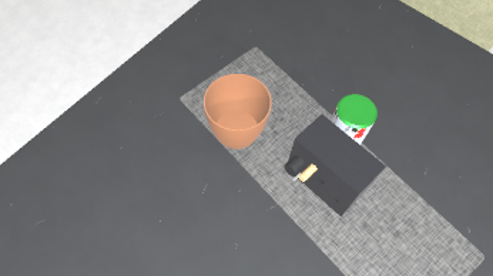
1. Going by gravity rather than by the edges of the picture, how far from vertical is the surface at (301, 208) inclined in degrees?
Around 90 deg
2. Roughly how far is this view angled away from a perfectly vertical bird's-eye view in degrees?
Around 29 deg
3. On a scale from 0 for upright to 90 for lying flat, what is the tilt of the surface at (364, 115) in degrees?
Around 89 deg
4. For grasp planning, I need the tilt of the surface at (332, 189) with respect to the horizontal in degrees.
Around 90 deg
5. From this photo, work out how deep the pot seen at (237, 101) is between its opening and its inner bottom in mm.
Around 100 millimetres
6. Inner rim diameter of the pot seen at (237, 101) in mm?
Around 121 millimetres
